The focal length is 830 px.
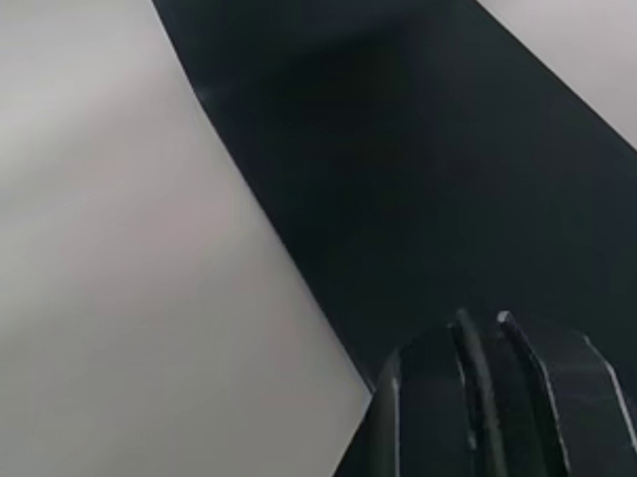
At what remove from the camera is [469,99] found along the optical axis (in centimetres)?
13.8

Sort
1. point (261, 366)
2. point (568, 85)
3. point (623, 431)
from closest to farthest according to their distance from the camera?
point (623, 431) < point (261, 366) < point (568, 85)

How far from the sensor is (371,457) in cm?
6.7

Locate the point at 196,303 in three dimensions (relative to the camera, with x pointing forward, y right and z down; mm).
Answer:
(118, -17, 9)

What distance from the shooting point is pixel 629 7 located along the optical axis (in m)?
0.15

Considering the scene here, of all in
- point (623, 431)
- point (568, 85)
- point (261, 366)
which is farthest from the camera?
point (568, 85)

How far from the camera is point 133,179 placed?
13.4 cm

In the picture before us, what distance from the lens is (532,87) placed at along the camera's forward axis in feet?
0.45

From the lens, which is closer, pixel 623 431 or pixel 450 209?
pixel 623 431

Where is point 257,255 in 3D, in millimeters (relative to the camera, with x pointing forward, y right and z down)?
(122, -9, 3)

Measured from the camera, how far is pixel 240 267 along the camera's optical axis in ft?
0.40

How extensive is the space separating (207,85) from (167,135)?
0.01 metres

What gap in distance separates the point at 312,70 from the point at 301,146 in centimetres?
1.8

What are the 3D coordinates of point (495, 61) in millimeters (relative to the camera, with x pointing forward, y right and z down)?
(143, 31, -31)

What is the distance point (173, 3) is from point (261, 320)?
0.196 ft

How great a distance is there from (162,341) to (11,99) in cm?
6.0

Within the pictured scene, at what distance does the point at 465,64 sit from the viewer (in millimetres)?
143

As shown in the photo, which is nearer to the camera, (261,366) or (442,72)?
(261,366)

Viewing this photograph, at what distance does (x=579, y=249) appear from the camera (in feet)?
0.38

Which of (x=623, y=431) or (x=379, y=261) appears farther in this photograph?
(x=379, y=261)

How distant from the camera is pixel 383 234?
122 millimetres

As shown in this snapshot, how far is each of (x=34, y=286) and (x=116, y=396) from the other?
2.4 cm

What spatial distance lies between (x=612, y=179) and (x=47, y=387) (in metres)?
0.09
